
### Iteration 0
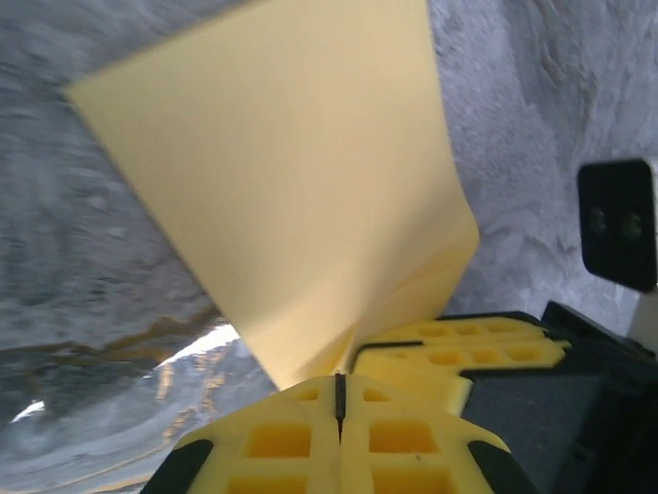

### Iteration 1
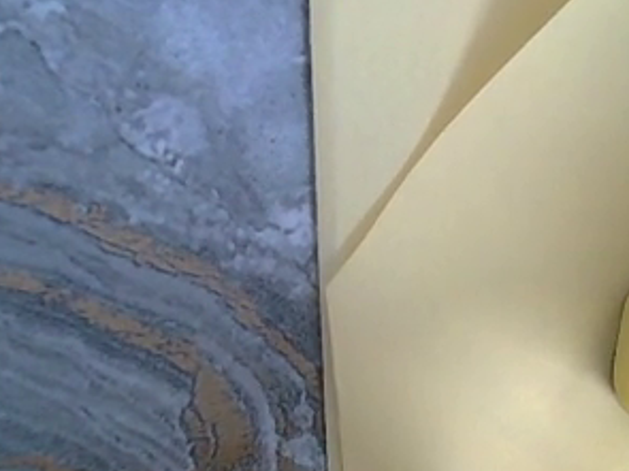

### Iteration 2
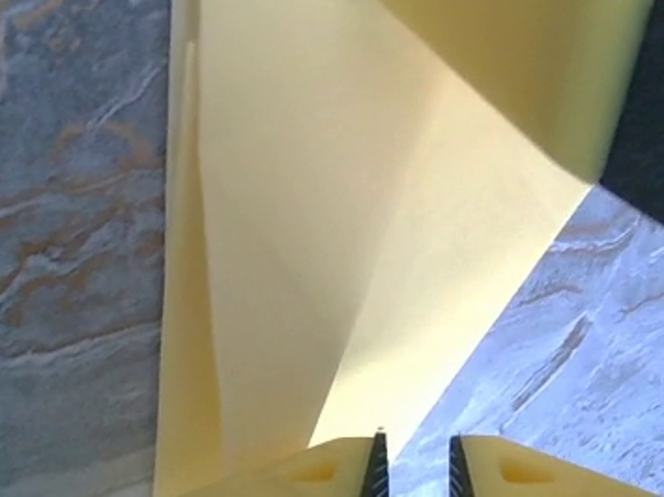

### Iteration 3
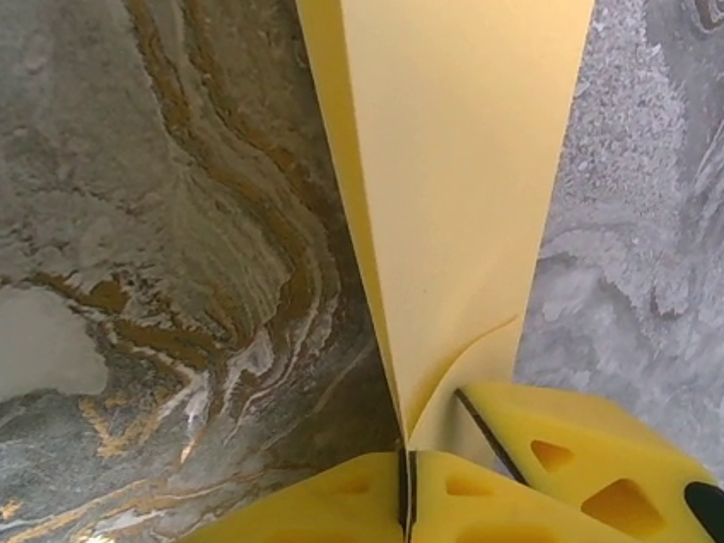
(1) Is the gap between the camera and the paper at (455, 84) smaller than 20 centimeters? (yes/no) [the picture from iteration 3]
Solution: yes
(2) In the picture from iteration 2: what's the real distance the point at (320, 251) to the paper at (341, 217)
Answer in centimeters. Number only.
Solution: 0.5
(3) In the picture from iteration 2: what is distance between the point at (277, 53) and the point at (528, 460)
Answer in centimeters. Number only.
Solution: 5.4
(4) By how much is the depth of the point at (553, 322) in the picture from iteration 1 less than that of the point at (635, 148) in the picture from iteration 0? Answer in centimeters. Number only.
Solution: 17.8
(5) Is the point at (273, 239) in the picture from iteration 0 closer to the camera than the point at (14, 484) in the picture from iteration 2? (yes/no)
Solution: no
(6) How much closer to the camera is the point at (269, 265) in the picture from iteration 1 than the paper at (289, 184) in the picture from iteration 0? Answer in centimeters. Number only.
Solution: 2.2
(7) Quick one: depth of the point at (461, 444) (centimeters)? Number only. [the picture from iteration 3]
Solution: 13.5
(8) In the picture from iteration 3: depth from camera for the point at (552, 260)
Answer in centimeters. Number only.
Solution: 16.3
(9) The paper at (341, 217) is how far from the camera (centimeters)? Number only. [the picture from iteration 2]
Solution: 9.8
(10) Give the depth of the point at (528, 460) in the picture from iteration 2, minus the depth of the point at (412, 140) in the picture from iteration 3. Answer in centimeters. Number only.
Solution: -2.5
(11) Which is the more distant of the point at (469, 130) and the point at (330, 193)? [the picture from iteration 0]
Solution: point at (469, 130)
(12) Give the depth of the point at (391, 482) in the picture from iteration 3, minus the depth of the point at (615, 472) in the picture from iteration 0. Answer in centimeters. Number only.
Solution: -3.1
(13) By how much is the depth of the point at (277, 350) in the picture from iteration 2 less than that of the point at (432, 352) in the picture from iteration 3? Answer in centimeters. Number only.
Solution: 2.4
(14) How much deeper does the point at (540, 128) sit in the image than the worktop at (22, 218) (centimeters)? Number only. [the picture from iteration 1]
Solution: 2.7
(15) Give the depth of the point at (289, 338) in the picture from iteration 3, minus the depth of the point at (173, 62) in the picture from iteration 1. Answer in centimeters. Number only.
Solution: 3.8
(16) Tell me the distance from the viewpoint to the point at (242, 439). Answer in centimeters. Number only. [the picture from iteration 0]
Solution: 6.4
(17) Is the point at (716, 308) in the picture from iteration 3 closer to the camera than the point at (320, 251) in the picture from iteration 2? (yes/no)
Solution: no
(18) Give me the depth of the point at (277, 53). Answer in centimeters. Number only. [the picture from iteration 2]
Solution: 8.4
